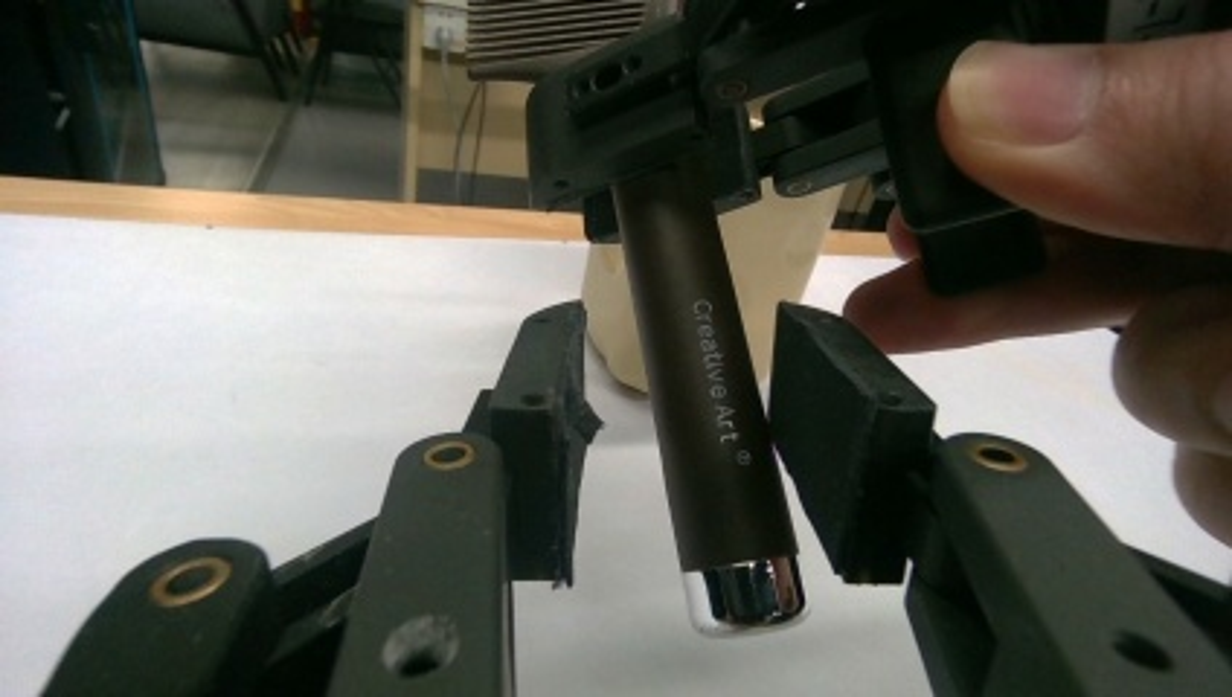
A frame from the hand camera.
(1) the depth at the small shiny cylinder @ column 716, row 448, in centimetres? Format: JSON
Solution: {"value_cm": 9.9}
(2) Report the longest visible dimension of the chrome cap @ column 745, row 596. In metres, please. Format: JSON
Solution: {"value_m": 0.017}
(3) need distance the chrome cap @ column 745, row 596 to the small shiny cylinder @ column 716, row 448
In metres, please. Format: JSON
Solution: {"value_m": 0.022}
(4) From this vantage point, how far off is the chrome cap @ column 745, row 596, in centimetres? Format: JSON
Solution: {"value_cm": 9.3}
